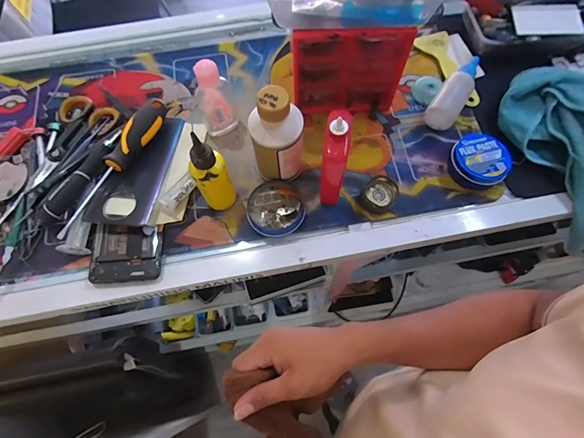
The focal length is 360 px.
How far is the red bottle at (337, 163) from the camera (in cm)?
36.3
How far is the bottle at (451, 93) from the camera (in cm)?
44.9
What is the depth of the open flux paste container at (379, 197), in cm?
40.9
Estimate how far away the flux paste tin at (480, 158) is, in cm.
41.5
